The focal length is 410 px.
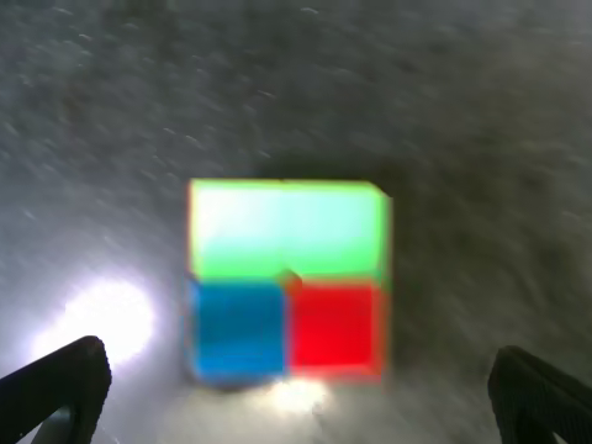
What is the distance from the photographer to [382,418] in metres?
0.15

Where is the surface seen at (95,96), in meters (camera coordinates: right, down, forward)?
(-0.075, -0.047, 0.152)

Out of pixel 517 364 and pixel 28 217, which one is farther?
pixel 28 217

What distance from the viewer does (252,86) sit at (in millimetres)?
156

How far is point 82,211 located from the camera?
0.15 m

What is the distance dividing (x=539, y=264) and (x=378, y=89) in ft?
0.32

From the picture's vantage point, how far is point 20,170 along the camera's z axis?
0.15 meters

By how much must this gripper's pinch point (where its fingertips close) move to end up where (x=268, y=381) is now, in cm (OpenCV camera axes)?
(-1.2, 2.9, 5.3)

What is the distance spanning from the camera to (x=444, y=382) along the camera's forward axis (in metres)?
0.16

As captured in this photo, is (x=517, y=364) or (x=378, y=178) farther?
(x=378, y=178)

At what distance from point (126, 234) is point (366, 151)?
0.10 m

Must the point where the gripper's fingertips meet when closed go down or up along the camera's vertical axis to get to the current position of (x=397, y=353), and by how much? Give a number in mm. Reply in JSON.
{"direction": "down", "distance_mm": 20}

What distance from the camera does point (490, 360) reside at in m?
0.16

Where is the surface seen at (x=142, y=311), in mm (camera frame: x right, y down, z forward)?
(-57, 33, 150)

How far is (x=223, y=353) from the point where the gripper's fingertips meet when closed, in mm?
20

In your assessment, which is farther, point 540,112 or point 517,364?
point 540,112

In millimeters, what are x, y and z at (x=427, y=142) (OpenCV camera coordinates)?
(53, -32, 161)

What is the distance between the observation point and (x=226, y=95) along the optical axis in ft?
0.51

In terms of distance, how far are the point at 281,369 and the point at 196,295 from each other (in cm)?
2.9

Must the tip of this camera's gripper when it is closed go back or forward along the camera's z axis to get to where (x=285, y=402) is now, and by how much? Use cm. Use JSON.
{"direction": "forward", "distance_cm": 5.3}

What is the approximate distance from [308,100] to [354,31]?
0.03 m

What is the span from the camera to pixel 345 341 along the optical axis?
4.12 inches

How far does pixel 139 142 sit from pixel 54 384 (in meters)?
0.10

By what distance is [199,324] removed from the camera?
10.3 cm

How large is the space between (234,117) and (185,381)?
101mm
